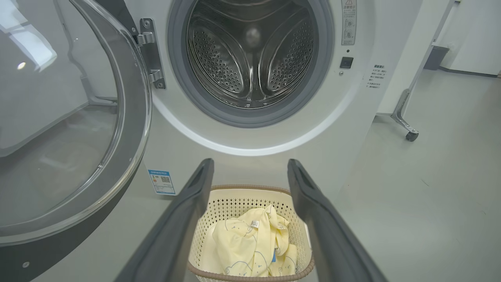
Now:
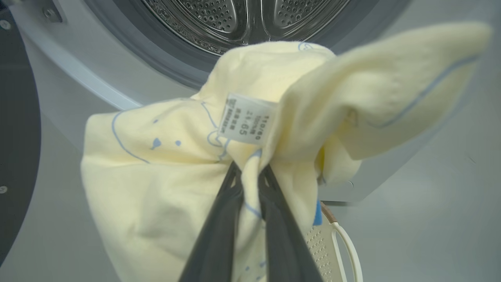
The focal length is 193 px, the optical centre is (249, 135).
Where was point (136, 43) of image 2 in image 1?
[198, 99]
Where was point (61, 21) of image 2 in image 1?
[164, 88]
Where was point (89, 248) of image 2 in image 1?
[134, 236]
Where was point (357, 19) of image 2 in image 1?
[300, 89]
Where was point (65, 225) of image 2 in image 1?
[115, 222]
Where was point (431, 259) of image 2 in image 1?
[391, 247]
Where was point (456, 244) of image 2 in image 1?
[412, 238]
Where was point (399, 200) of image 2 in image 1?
[366, 207]
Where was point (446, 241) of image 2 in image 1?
[404, 235]
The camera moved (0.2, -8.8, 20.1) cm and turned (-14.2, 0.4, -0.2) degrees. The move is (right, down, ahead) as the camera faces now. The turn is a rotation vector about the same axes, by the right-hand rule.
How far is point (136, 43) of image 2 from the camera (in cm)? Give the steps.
Match in image 1: (198, 99)
Lens distortion: small
Without the rotation = (198, 99) rotated by (14.2, -0.4, 0.2) degrees = (192, 46)
Disparity in x = 192 - 136 = 56 px
Pixels from centre = 192 - 249 = -57 px
Depth = (focal length · move right - pixels from centre · move ahead) / disparity = (193 · 0.2 - (-57) · 20.1) / 56 = (38.6 - (-1145.7)) / 56 = 1184.3 / 56 = 21.1 cm
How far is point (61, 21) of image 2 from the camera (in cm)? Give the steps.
Match in image 1: (164, 88)
Lens distortion: too large to triangulate
Depth by eye ≈ 18.7 cm
